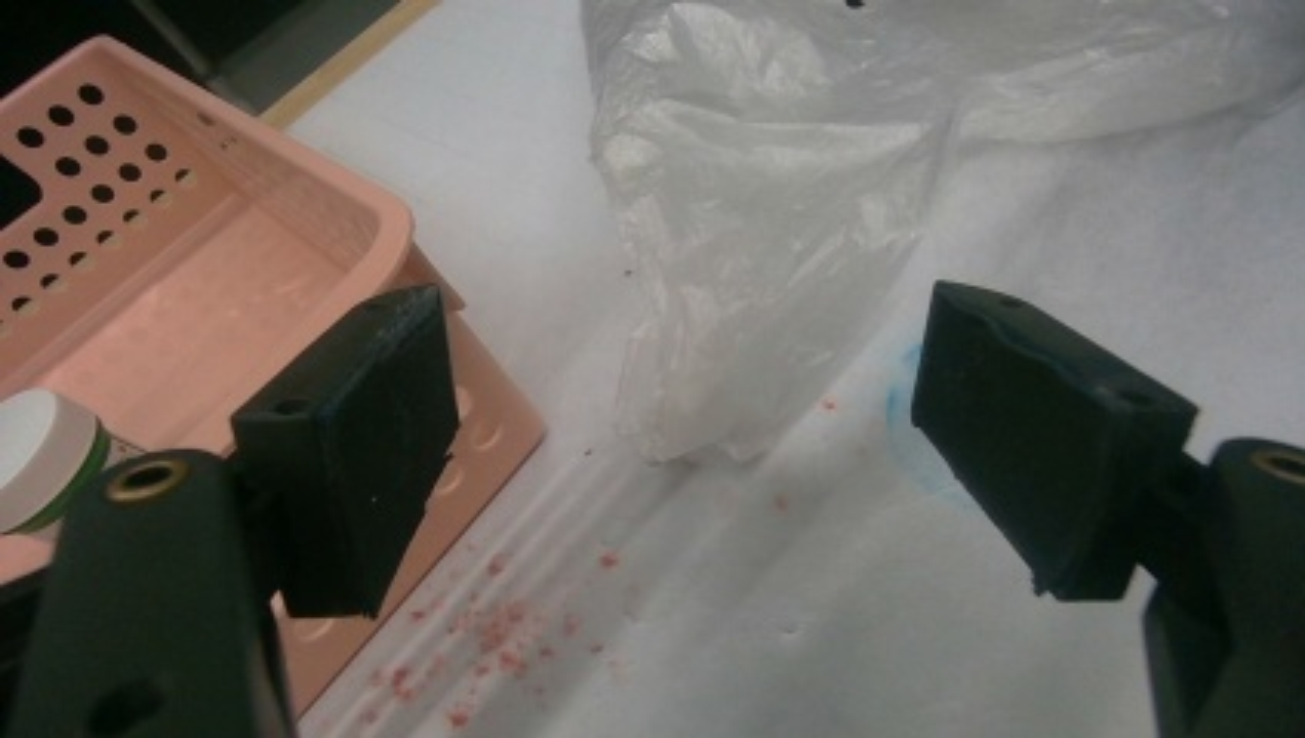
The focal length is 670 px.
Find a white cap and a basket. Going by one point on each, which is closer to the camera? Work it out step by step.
White cap: at (47, 422), depth: about 18.2 cm
Basket: at (201, 241), depth: about 32.6 cm
Comparison: 18.2 < 32.6
Answer: white cap
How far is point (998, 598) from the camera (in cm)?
13.7
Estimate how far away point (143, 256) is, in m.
0.319
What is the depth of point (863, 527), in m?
0.153
